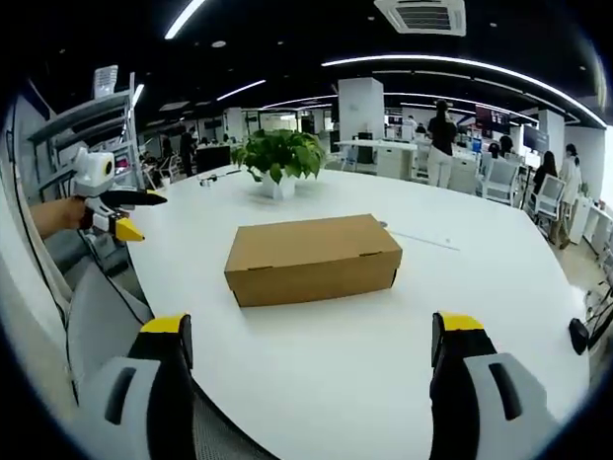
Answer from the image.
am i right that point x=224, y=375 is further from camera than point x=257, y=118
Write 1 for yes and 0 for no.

0

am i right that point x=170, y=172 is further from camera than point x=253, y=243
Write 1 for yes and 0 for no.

1

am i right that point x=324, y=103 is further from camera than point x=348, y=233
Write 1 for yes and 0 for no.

1

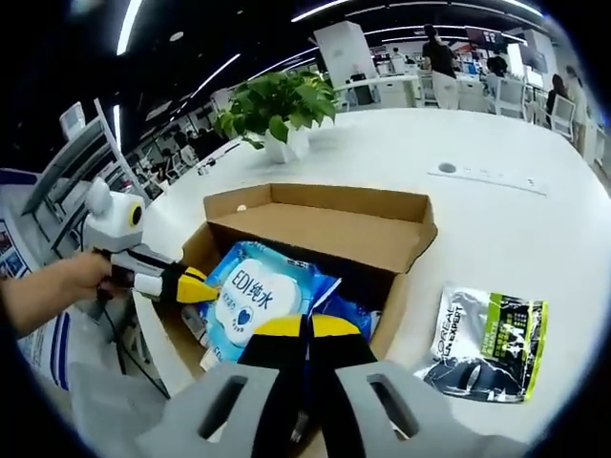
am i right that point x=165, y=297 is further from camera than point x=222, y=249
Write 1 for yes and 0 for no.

0

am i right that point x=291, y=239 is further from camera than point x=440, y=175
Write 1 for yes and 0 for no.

0

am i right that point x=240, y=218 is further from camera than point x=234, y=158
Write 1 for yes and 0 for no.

0

